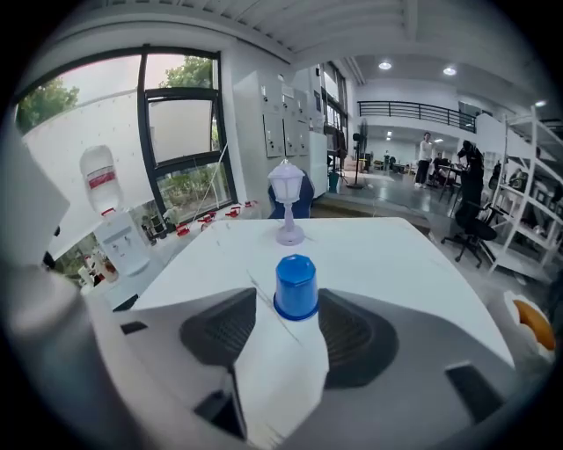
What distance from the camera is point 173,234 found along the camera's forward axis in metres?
1.165

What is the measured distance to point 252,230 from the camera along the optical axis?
0.396 m

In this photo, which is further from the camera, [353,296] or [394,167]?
[394,167]

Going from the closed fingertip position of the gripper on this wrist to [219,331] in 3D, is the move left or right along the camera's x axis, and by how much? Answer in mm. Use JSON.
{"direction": "left", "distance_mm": 32}

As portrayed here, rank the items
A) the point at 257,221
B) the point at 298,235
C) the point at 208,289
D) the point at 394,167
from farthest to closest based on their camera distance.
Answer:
the point at 394,167, the point at 257,221, the point at 298,235, the point at 208,289

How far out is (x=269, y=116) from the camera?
1086mm

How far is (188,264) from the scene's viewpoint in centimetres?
27.6

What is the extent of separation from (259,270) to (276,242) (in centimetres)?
9.8

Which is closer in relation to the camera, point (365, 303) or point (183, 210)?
point (365, 303)

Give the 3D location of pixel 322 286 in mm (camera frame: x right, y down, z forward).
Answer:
(62, 108, 210)

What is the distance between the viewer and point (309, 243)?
1.057 feet

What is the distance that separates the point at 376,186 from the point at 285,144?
2.610 meters

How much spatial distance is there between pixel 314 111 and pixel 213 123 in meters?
1.510

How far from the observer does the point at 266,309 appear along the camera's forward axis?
0.597 ft

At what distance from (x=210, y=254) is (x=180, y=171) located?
60.12 inches

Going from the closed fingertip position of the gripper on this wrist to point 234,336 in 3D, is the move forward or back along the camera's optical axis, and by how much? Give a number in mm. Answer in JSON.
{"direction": "back", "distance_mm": 34}

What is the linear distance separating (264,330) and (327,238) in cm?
24.9

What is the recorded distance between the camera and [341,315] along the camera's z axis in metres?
0.076

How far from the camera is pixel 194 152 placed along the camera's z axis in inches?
52.51

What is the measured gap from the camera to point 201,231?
3.498 feet

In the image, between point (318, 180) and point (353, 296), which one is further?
point (318, 180)

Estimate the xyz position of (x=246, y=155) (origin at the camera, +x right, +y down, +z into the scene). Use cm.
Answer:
(-43.2, -76.1, 134.1)

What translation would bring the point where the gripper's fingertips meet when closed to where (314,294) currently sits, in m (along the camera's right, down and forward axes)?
(0.045, 0.041, 0.055)

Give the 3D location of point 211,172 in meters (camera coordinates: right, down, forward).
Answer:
(-0.980, -0.676, 1.557)

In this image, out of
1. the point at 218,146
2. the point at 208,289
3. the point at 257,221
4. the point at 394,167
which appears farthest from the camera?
the point at 394,167

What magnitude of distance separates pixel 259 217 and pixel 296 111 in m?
1.394

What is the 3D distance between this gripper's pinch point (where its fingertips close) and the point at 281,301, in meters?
0.084
